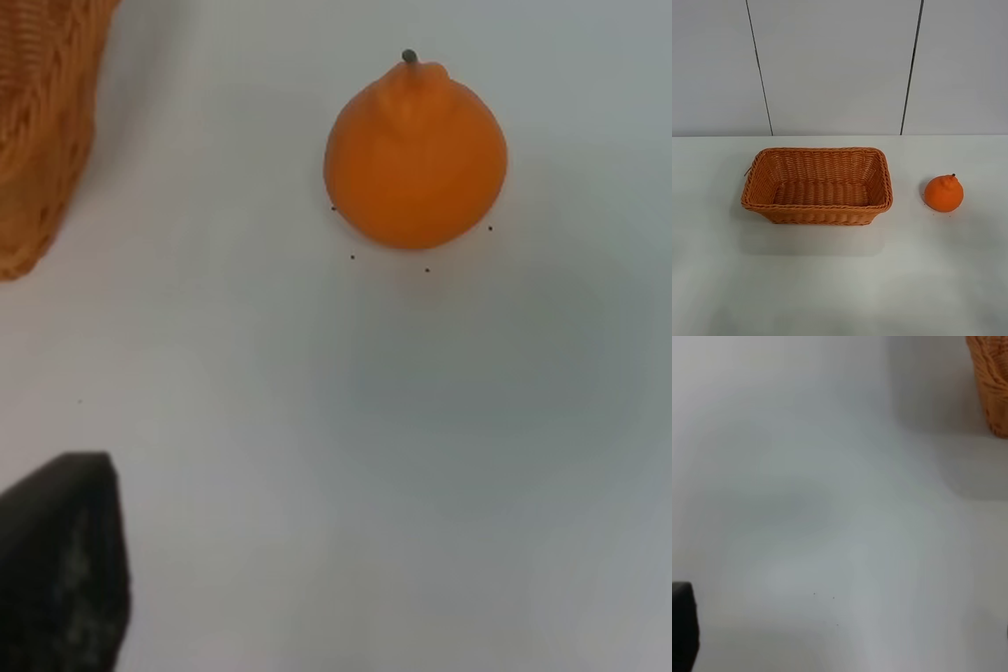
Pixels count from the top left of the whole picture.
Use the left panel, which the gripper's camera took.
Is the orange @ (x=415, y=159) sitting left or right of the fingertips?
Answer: left
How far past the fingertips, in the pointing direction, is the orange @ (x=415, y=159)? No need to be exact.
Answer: 33 cm
